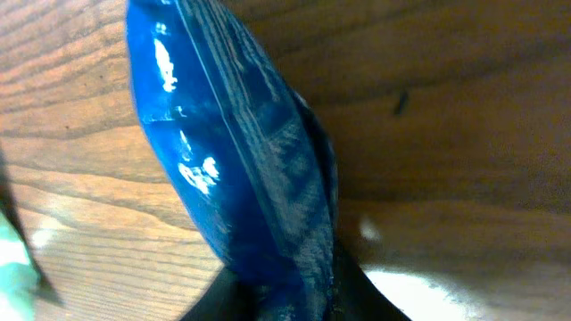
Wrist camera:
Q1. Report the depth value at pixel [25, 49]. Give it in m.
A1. 0.131 metres.

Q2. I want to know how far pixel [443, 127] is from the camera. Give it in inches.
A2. 2.8 inches.

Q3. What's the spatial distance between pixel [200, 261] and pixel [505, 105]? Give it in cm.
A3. 12.0 centimetres.

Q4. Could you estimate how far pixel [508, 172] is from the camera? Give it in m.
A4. 0.069 metres.

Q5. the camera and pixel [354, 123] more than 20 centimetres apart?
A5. No.

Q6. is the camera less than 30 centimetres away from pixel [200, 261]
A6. Yes.

